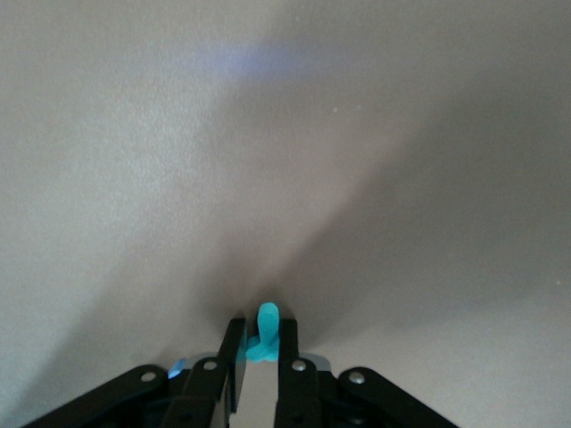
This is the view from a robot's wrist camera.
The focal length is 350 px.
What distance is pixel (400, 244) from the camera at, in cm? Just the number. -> 14.5
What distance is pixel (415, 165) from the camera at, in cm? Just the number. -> 13.6
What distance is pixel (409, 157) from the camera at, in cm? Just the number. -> 13.5
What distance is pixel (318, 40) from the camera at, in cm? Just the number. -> 12.4
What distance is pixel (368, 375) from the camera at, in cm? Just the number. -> 10.9
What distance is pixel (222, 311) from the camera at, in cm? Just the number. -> 15.7
